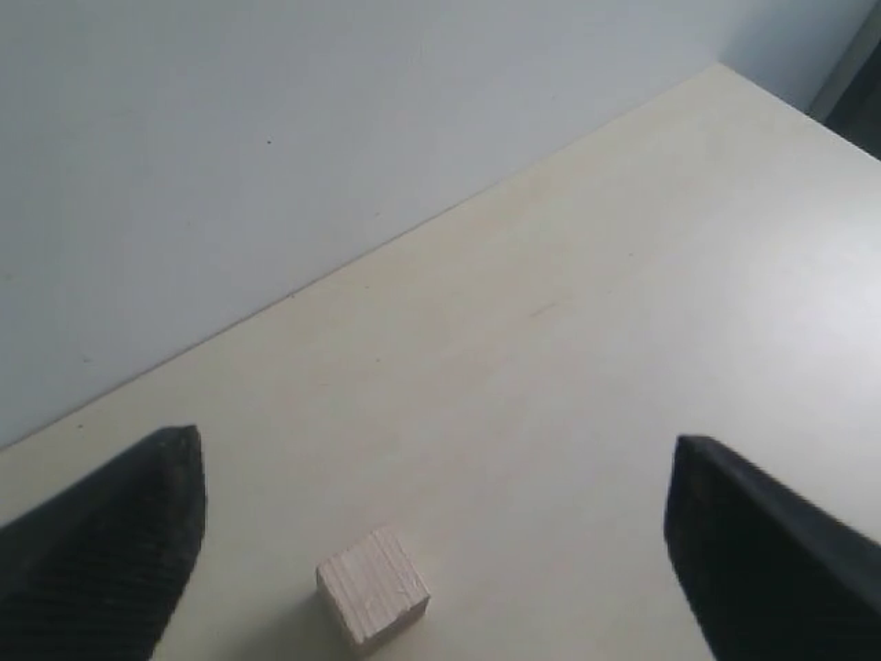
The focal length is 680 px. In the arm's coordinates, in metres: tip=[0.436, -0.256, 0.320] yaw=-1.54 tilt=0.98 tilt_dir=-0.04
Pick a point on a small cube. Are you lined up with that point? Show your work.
Small cube: at (373, 587)
Going straight down, the gripper lands: below the image
Gap right in the image ~ -0.006 m
Gap up in the image ~ 0.047 m
Image right, in the arm's axes = (cos(yaw), sin(yaw)) = (cos(-1.54), sin(-1.54)) = (0.031, -1.000)
Image up, in the arm's axes = (-sin(yaw), cos(yaw)) = (1.000, 0.031)
Move = gap right * image right + gap up * image up = -0.006 * (0.031, -1.000) + 0.047 * (1.000, 0.031) = (0.047, 0.007) m
Goal = tip + move = (0.436, -0.256) + (0.047, 0.007) = (0.483, -0.249) m
Length of the move = sqrt(0.047**2 + 0.007**2) = 0.048 m
Lined up (within 0.02 m)? 0.048 >= 0.02, so no
